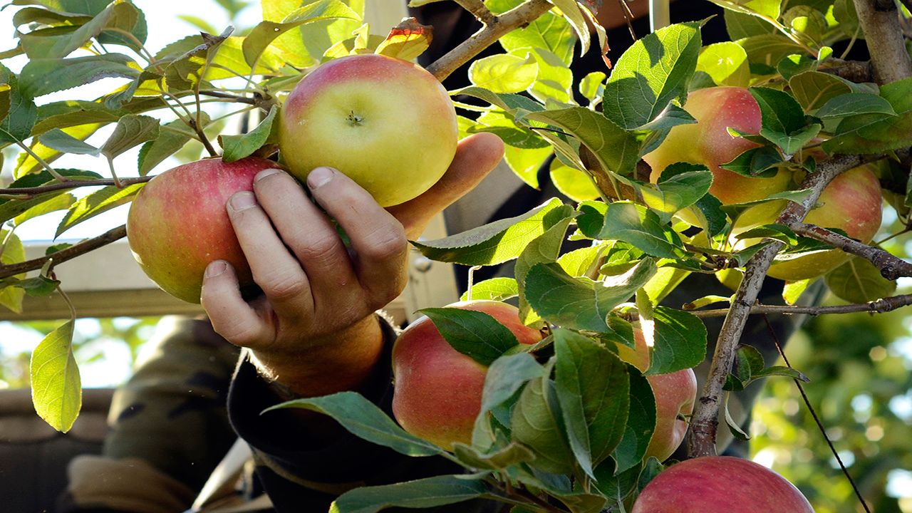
Tell me how far into the scene the apple at 719,489 sits, measured from the camera. Answer in a sentence.

I'd estimate 538 millimeters.

I'd like to know which is nearer the camera: the green leaf at 364,421 or the yellow and red apple at 370,125. Answer in a sentence.

The green leaf is in front.

What's the depth to the thick branch at 742,308? Answer in a sentence.

The depth is 584 millimeters.

Depth to pixel 276,270, please. Answer in a sentence.

I'd say 670 millimeters.

What distance is pixel 674,409 from the camera at? Tell me briefly.

Maybe 654 millimeters.

Tell me the distance between the camera and pixel 300,244. Tell me briefly.

674 millimeters.

Distance of pixel 810,180 from the lens? Tell me briefly.

648 millimeters, roughly.

